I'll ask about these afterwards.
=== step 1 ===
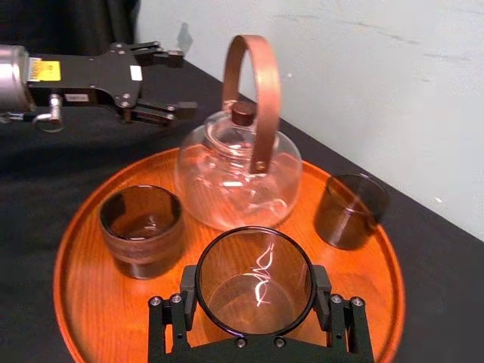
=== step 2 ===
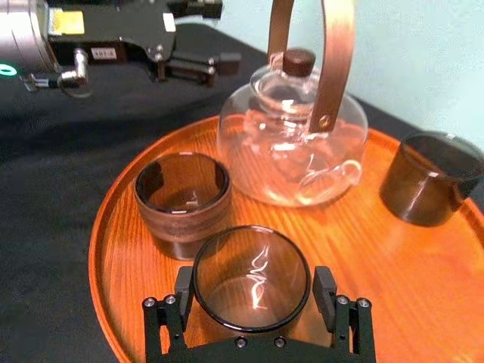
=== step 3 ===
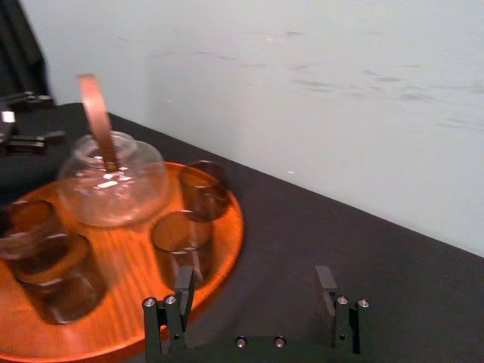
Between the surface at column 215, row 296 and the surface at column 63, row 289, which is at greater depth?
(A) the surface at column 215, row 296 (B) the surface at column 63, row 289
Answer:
A
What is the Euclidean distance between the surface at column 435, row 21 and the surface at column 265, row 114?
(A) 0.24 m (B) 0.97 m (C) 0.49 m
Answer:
A
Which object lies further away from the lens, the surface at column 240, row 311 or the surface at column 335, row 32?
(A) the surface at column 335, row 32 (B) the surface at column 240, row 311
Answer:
A
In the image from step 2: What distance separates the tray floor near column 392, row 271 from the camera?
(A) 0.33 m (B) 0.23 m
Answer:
B
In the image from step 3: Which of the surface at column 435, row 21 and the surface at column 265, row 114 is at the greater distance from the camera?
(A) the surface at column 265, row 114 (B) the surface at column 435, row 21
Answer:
A
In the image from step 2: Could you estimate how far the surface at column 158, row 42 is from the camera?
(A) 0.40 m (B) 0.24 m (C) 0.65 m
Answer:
B
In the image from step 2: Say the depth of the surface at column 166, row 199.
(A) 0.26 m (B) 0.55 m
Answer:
A
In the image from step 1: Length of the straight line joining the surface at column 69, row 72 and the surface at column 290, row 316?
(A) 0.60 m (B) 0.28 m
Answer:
B
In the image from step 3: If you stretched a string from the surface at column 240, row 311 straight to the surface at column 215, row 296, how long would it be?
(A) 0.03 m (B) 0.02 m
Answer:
A
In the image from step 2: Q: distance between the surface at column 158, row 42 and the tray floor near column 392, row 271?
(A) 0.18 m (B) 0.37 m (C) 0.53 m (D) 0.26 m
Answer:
D
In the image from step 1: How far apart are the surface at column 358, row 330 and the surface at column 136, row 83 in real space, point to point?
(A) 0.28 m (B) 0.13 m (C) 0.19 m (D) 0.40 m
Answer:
A
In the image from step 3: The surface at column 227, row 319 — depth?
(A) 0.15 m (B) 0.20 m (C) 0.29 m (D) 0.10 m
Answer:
C
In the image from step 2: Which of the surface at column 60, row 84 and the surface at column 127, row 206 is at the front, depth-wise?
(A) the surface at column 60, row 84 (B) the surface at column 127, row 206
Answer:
A
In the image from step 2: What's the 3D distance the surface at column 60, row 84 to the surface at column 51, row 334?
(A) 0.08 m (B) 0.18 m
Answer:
B
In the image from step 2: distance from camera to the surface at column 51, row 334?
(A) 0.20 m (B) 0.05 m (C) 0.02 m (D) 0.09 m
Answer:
A
